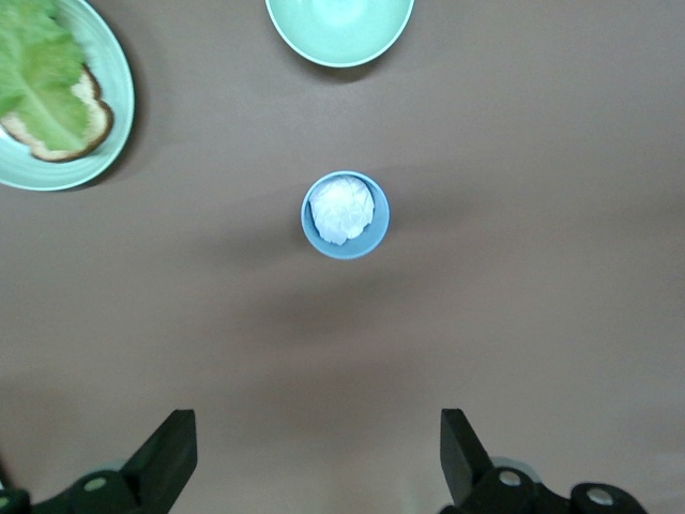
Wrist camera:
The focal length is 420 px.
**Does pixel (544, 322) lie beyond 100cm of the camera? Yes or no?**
No

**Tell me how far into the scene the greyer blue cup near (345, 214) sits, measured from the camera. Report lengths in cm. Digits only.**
41.9

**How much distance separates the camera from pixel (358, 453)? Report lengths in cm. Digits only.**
56.3

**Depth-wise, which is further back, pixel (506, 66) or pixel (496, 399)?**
pixel (496, 399)

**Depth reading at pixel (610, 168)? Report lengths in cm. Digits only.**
47.6

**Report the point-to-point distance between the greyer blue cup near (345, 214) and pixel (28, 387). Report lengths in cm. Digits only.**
44.6

